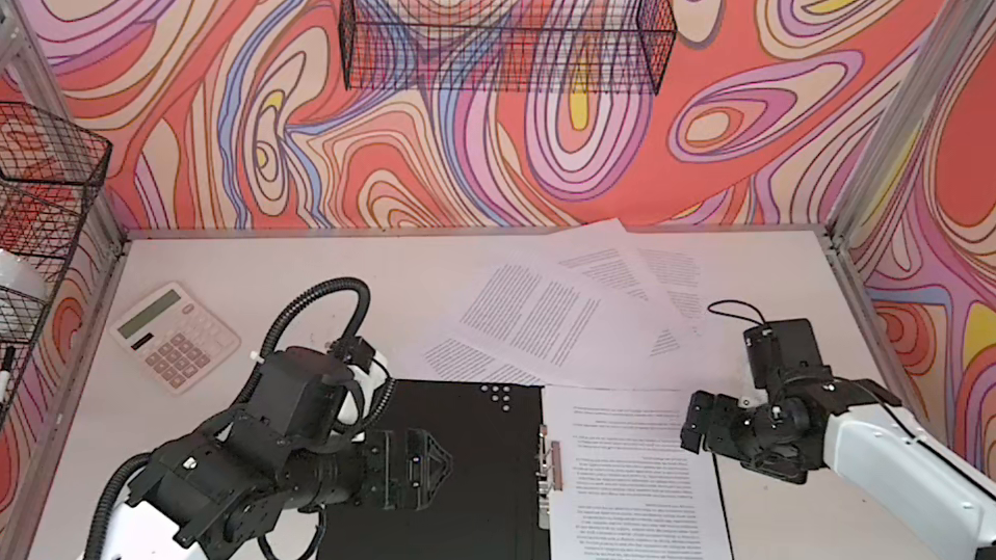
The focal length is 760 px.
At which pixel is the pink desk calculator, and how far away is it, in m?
(171, 330), 1.071 m
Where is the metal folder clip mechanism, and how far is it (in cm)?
(549, 450), 97.3 cm
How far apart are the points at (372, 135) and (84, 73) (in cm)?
40.1
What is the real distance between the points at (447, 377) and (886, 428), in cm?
57.6
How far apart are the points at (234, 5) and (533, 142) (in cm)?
46.6
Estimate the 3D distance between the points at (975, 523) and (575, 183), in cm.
82.0
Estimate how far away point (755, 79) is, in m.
1.076
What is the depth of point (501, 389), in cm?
104.7
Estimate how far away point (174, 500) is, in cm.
49.4
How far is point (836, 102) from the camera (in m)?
1.112
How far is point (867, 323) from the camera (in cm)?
118.1
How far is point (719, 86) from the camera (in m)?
1.095
